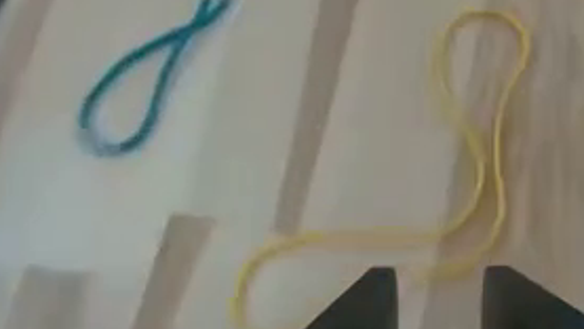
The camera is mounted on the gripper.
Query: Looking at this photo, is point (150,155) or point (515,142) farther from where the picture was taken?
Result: point (150,155)
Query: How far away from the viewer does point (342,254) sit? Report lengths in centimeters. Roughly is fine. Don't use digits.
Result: twenty-one centimetres
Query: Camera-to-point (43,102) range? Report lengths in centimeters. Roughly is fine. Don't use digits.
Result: twenty-six centimetres
